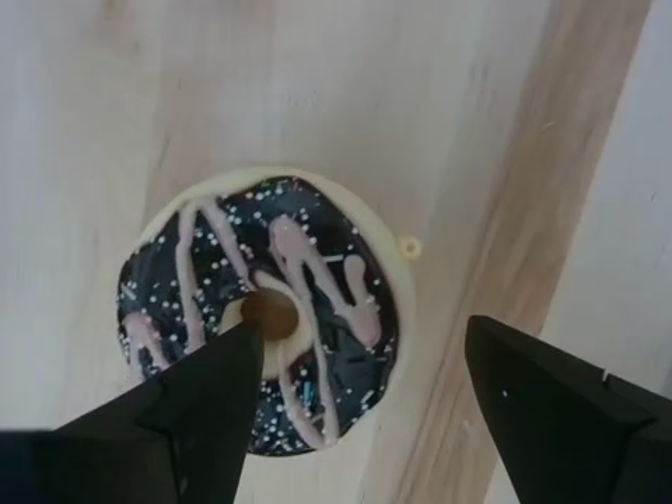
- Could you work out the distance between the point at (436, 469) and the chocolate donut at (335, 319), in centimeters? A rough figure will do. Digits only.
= 8
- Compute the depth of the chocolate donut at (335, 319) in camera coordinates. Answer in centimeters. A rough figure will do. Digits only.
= 11
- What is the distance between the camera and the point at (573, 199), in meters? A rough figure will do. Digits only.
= 0.14
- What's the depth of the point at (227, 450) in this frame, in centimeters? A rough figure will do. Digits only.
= 8
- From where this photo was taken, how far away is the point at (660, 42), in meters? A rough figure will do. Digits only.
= 0.13
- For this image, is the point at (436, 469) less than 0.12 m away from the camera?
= no
